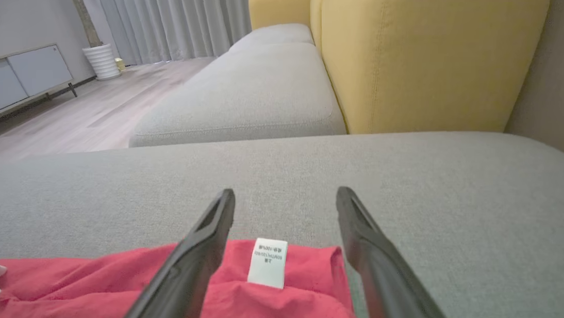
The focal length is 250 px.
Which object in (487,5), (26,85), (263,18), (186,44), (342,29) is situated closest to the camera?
(487,5)

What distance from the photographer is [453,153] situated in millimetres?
347

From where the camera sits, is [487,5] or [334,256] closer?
[334,256]

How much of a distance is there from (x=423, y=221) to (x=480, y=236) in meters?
0.049

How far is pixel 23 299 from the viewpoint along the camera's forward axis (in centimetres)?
17.6

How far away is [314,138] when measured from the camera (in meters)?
0.430

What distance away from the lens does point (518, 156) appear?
33.5 cm

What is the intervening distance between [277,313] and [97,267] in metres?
0.152

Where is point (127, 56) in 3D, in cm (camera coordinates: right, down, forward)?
(-226.5, -150.3, 374.8)

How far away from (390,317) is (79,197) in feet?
1.320

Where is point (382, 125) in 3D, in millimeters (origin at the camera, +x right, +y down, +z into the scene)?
(210, -69, 532)

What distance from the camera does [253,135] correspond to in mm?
599

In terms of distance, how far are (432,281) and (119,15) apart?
452.1cm

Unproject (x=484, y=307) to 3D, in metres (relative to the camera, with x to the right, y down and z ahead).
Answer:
(0.147, 0.107, 0.171)

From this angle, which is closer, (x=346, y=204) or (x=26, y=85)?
(x=346, y=204)

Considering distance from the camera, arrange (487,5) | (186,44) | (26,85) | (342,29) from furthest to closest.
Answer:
(186,44) → (26,85) → (342,29) → (487,5)

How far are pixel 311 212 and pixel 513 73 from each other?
0.480 metres

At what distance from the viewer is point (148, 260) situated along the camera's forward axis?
7.68 inches

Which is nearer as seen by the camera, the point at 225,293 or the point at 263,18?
the point at 225,293

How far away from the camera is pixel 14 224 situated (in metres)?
0.298

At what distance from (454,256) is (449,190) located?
9.5 centimetres

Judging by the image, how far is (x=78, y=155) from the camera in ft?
1.557

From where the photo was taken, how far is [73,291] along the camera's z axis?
0.179 m
